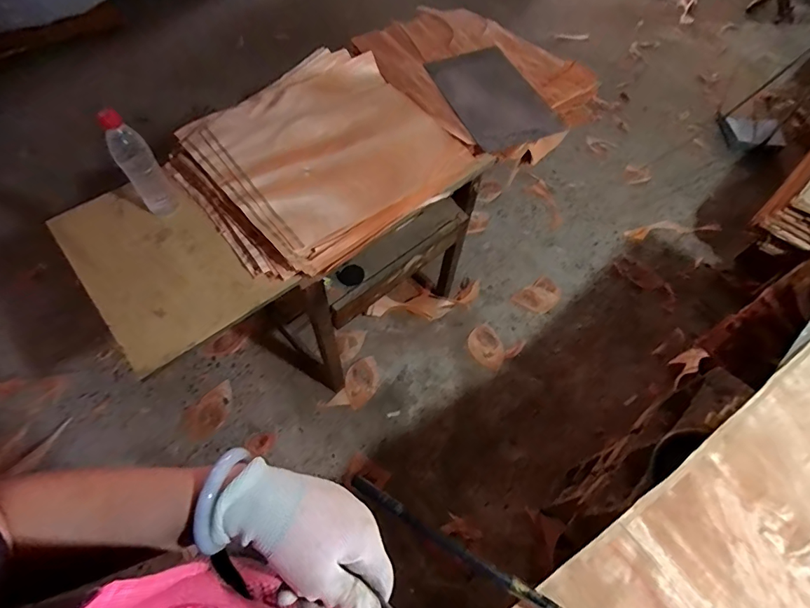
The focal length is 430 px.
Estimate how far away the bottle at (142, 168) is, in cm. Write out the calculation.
Endpoints: (102, 109), (171, 213)
Physical size ≈ 24.2 cm
Apparent size = sqrt((171 - 102)^2 + (213 - 109)^2) = 125 px
Depth = focal length * physical size / apparent size = 430 * 24.2 / 125 = 83.2 cm
